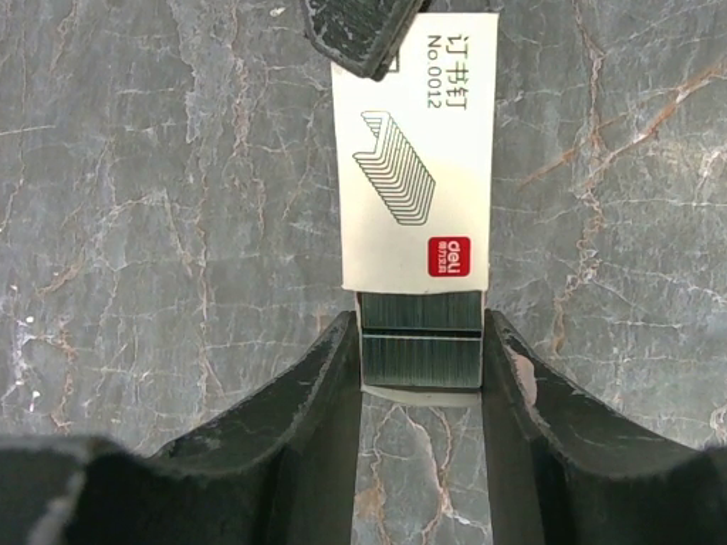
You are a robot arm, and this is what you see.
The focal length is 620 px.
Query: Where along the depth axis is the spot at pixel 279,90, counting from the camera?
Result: About 22.9 centimeters
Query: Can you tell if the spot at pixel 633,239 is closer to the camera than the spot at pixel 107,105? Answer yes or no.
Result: Yes
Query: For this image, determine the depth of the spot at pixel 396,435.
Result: About 21.5 centimeters
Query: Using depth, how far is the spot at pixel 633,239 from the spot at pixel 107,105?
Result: About 21.0 centimeters
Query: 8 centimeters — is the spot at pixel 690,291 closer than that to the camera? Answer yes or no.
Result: No
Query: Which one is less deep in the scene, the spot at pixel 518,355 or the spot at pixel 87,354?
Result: The spot at pixel 518,355
